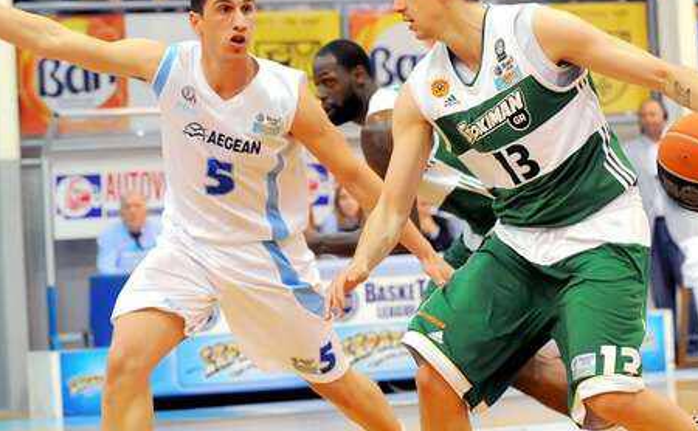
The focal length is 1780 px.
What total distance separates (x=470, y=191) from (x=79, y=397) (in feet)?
21.6

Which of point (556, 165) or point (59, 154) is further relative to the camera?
point (59, 154)

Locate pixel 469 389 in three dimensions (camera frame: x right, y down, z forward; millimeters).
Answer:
(400, 581, 5949)

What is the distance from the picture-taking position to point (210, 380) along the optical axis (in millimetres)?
13361

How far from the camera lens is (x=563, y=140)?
19.6ft

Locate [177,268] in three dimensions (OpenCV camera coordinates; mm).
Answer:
(-648, 202, 6724)

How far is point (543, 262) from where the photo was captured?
6046 millimetres

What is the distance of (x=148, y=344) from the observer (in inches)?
253

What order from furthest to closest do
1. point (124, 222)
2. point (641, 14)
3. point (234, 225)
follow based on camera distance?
point (641, 14), point (124, 222), point (234, 225)

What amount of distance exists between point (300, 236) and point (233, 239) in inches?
11.6

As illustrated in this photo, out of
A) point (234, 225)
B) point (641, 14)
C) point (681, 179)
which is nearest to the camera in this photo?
point (681, 179)

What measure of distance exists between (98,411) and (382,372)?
2178 millimetres

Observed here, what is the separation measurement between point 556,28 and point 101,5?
9.62 meters

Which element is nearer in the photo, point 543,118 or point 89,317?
point 543,118

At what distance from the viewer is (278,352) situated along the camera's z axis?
6.91 m

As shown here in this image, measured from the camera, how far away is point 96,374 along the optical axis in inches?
518

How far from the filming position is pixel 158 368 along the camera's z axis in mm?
13174

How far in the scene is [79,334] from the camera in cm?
1473

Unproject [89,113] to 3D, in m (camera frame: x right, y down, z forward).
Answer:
(-2.11, -0.82, 14.42)

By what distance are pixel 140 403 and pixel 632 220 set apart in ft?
6.07

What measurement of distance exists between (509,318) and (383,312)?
7.83m

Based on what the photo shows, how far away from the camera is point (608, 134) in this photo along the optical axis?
6126mm

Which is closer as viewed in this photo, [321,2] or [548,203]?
[548,203]
